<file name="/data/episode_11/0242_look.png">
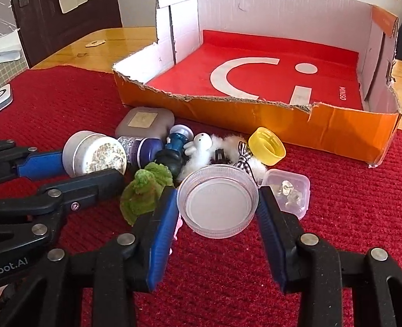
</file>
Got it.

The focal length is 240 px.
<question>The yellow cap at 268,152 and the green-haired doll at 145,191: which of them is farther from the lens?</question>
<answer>The yellow cap.</answer>
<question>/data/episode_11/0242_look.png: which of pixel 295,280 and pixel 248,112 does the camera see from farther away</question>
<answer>Pixel 248,112.</answer>
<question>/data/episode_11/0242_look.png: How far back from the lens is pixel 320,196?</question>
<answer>160 millimetres.</answer>
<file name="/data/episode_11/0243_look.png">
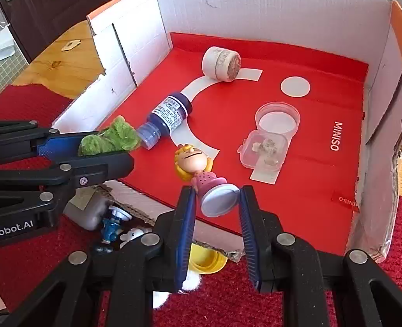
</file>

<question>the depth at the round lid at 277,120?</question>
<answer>209 millimetres.</answer>
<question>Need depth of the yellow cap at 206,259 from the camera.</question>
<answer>154 millimetres.</answer>
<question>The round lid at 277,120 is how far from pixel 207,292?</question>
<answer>157 millimetres.</answer>
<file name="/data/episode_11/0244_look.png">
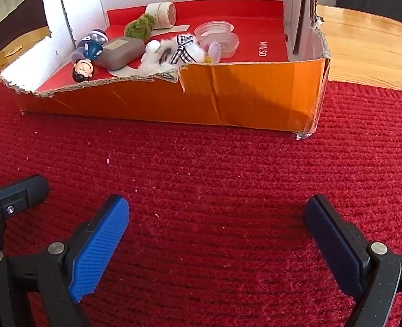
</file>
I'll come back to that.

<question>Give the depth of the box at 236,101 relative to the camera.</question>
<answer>123 millimetres.</answer>
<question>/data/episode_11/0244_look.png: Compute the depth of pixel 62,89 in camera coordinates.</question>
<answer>127 millimetres.</answer>
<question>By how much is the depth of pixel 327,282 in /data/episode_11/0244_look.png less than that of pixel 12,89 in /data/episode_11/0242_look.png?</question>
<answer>282 millimetres.</answer>
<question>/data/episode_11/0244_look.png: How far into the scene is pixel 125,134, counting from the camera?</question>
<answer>162 millimetres.</answer>
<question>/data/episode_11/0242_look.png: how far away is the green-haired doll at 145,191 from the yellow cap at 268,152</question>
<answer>92 millimetres.</answer>
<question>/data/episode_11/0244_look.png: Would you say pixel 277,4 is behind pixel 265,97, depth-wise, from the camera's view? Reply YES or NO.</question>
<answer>YES.</answer>
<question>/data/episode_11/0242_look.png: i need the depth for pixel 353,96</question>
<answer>235 millimetres.</answer>
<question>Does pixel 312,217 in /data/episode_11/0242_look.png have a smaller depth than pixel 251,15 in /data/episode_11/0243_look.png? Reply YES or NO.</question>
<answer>YES.</answer>
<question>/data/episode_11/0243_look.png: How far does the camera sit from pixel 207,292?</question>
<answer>152 millimetres.</answer>
